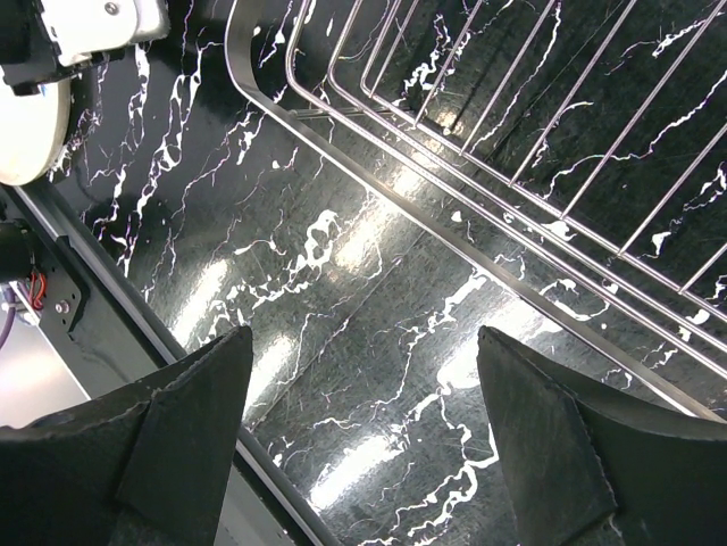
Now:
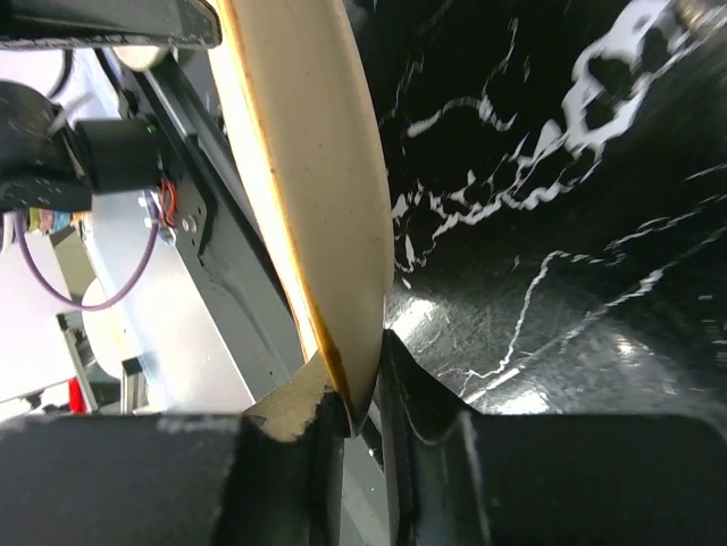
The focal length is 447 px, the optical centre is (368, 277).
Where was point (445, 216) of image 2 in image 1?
[258, 297]
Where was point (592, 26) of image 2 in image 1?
[311, 217]
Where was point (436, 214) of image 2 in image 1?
[253, 296]
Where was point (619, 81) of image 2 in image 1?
[323, 241]
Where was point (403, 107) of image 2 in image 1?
[232, 239]
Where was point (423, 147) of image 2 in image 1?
[243, 260]
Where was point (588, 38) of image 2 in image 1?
[310, 221]
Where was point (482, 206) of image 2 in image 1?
[275, 292]
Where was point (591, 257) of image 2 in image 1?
[323, 314]
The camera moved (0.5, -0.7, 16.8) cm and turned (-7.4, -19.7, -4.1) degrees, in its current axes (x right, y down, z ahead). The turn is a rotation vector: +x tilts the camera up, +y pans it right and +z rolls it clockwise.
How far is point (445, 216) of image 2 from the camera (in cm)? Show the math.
Match in image 1: (258, 297)
Lens distortion: small
With the camera's turn undone = (258, 297) rotated by (7.4, 19.7, 4.1) degrees = (415, 237)
Shift in x = 415 - 445 = -30 px
Pixels from centre = 415 - 368 = 47 px
Depth = (focal length * move right - pixels from centre * move ahead) / shift = (447 * 0.5 - 47 * 16.8) / (-30) = (223.5 - 789.6) / (-30) = -566.1 / (-30) = 18.9 cm
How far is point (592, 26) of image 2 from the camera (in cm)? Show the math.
Match in image 1: (311, 217)
Lens distortion: small
With the camera's turn undone = (311, 217) rotated by (7.4, 19.7, 4.1) degrees = (474, 156)
Shift in y = 156 - 26 = 130 px
Pixels from centre = 156 - 277 = -121 px
Depth = (focal length * move down - pixels from centre * move ahead) / shift = (447 * (-0.7) - (-121) * 16.8) / 130 = (-312.9 - (-2032.8)) / 130 = 1719.9 / 130 = 13.2 cm
